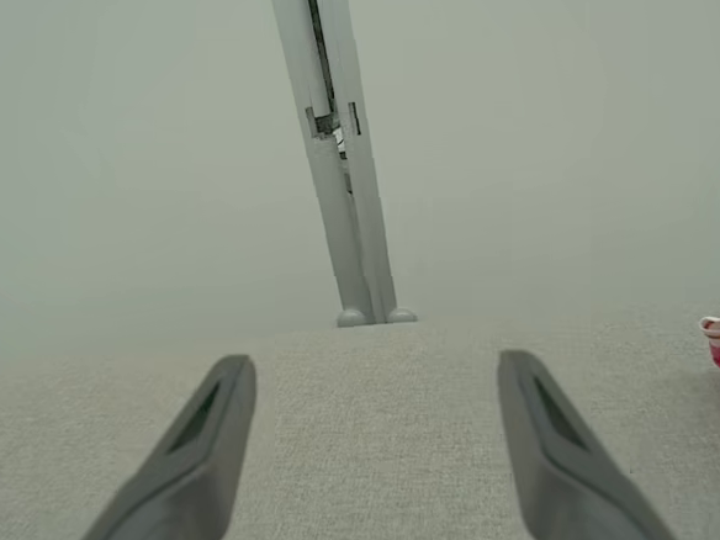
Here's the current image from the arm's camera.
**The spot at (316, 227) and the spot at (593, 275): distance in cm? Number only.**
34.6

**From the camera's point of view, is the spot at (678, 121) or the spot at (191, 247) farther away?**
spot at (191, 247)

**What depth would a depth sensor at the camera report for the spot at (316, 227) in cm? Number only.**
78.4

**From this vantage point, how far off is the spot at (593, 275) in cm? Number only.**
73.7

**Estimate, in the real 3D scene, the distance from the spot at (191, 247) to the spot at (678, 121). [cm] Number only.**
60.0

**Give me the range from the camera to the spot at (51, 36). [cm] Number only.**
73.8

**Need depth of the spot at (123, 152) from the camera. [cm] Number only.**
78.1

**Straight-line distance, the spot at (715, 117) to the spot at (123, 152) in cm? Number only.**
68.6

